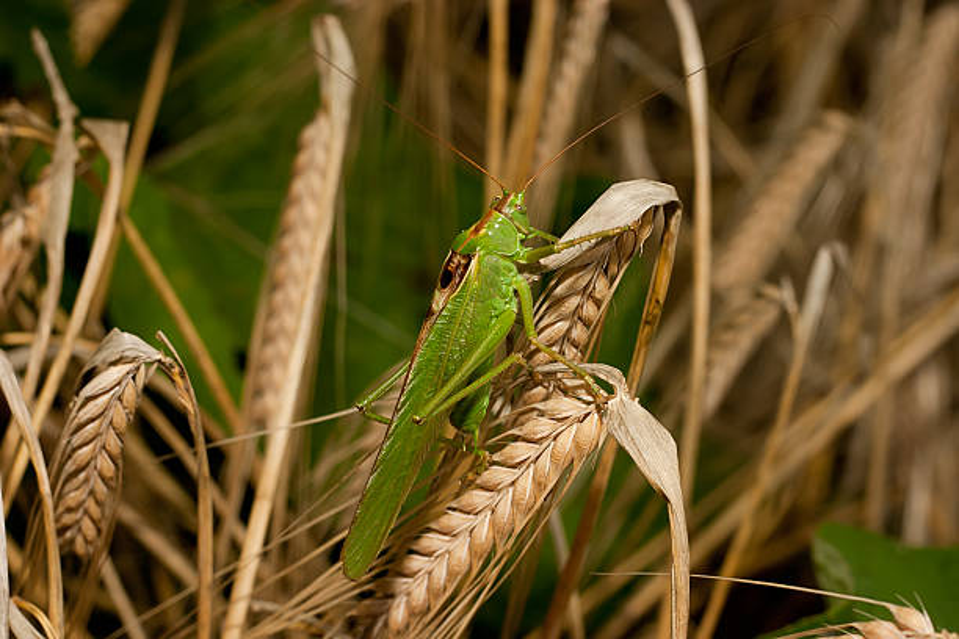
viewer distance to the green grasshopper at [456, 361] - 14.5 centimetres
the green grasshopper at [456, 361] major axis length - 5.6 centimetres
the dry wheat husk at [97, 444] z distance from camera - 13.3 centimetres
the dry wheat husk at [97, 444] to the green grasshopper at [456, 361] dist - 4.7 centimetres
